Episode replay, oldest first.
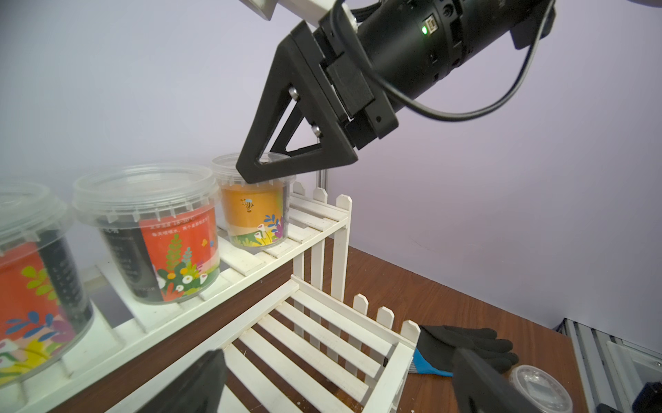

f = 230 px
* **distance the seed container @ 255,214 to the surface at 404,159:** 539 millimeters
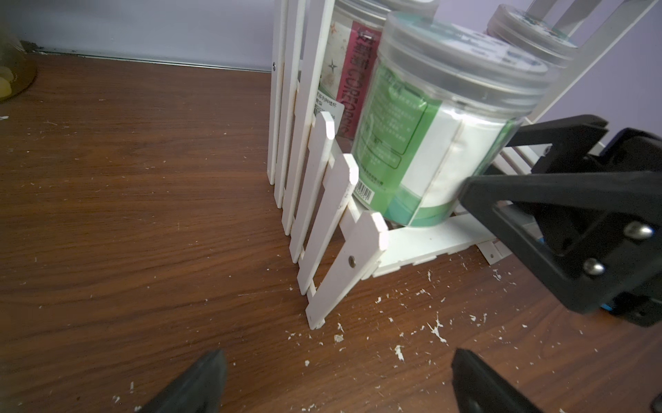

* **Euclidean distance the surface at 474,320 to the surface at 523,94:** 274 millimeters
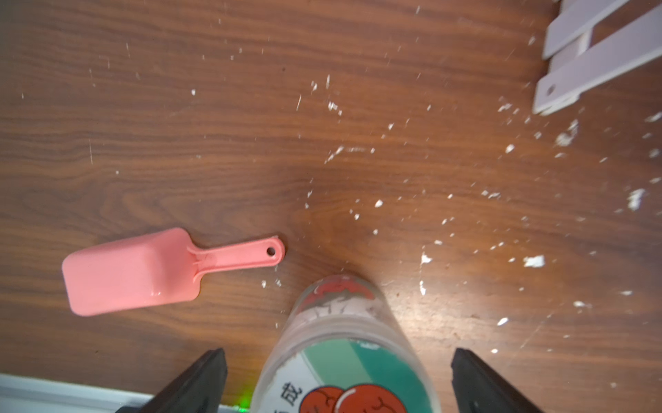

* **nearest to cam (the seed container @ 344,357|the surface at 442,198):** The seed container @ 344,357
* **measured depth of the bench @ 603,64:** 126 millimeters
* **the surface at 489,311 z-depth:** 181 millimeters
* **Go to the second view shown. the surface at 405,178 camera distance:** 129 millimeters
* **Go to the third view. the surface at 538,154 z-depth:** 172 millimeters
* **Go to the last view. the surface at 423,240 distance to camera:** 177 millimeters
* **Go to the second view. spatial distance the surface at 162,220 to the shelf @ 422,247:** 268 millimeters
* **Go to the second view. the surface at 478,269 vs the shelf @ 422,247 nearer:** The shelf @ 422,247
